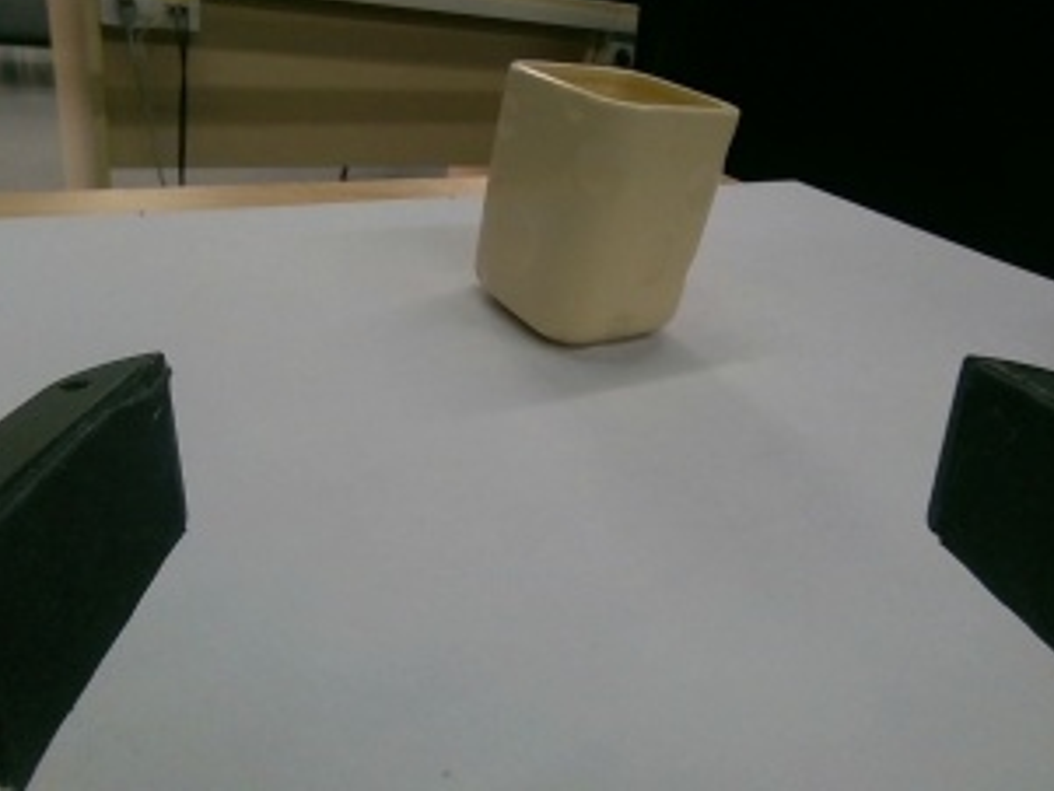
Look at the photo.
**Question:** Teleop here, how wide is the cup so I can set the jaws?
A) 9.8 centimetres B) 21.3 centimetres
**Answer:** A)

